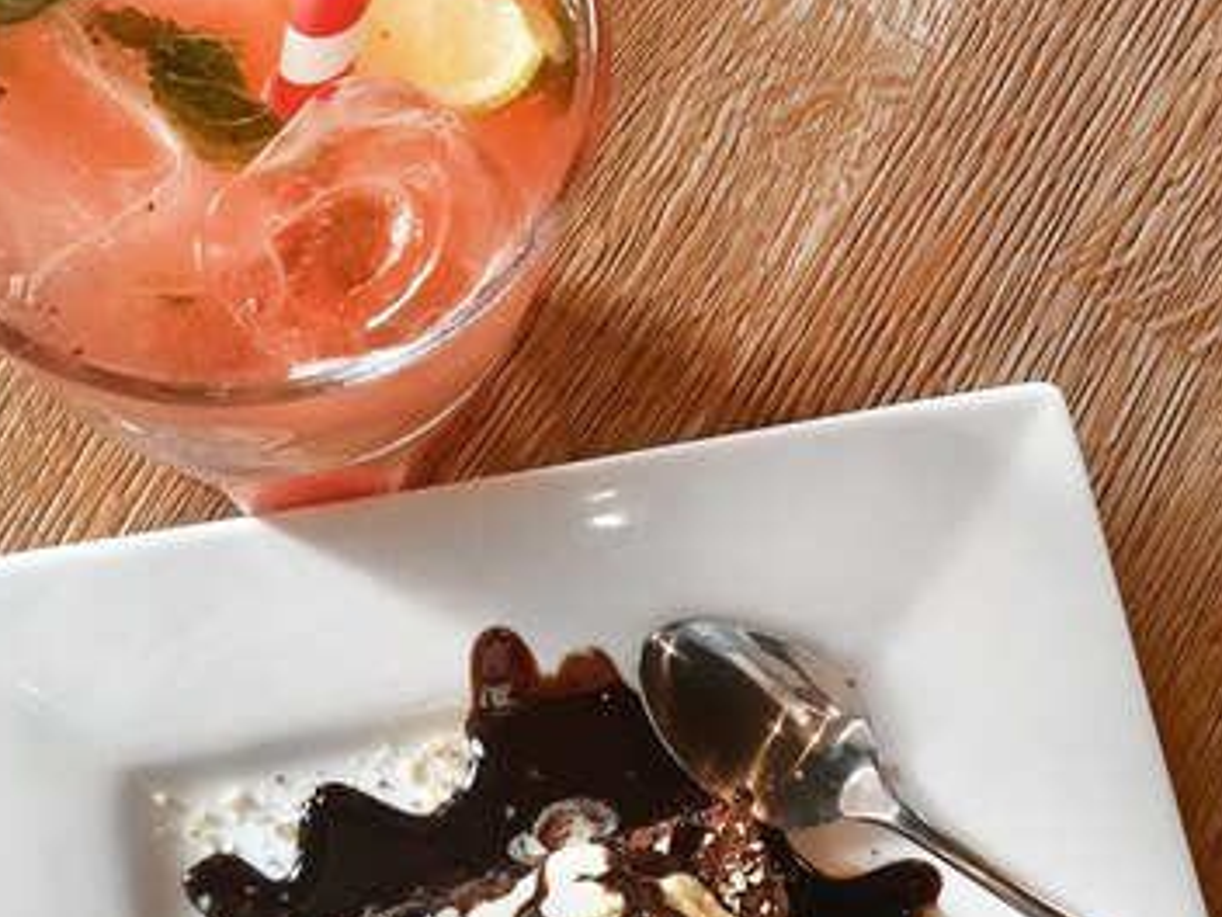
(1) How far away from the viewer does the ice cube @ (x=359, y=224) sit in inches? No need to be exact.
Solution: 17 inches
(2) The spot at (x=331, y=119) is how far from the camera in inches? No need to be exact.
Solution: 17 inches
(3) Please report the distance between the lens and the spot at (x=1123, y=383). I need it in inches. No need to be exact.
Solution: 21 inches
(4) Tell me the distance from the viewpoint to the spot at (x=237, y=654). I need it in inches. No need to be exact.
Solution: 19 inches
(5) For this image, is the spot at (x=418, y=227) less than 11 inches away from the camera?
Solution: no
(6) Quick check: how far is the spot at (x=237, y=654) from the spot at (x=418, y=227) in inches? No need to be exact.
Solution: 3 inches
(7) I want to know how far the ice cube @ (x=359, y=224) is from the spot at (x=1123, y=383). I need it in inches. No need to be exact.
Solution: 6 inches
